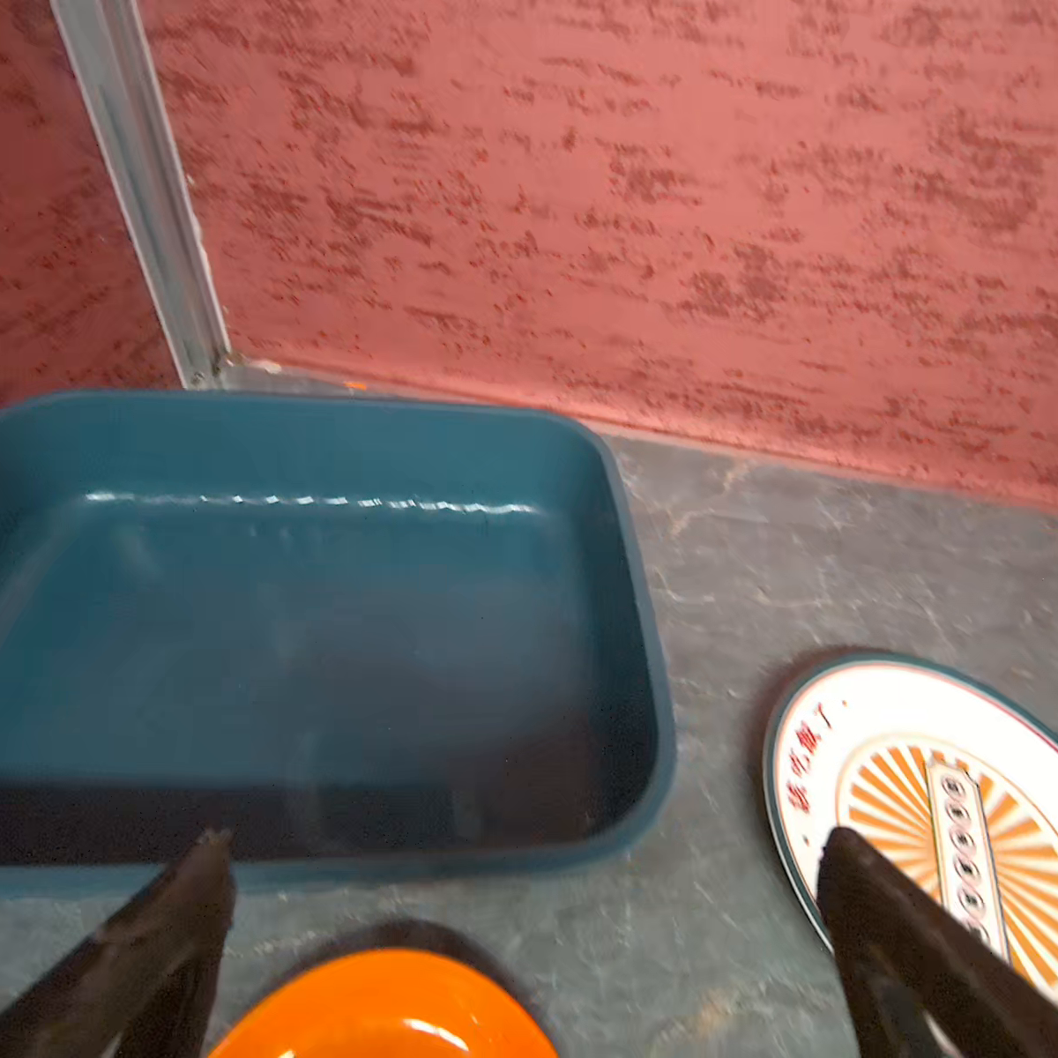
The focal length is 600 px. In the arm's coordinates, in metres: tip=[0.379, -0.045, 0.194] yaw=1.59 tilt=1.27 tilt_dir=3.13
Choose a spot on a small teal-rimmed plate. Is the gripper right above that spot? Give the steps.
Small teal-rimmed plate: at (905, 755)
Going straight down, the gripper lands at: (477, 1050)
Error right in the picture ≈ 0.219 m
Error up in the picture ≈ 0.113 m
Picture right, in the arm's axes = (cos(yaw), sin(yaw)) = (cos(1.59), sin(1.59)) = (-0.019, 1.000)
Picture up, in the arm's axes = (-sin(yaw), cos(yaw)) = (-1.000, -0.019)
Move = error right × picture right + error up × picture up = 0.219 × (-0.019, 1.000) + 0.113 × (-1.000, -0.019) = (-0.117, 0.217) m
Goal = tip + move = (0.379, -0.045) + (-0.117, 0.217) = (0.262, 0.172) m
Distance to move = √((-0.117)² + 0.217²) = 0.247 m
Lined up (within 0.02 m)? 0.247 ≥ 0.02, so no
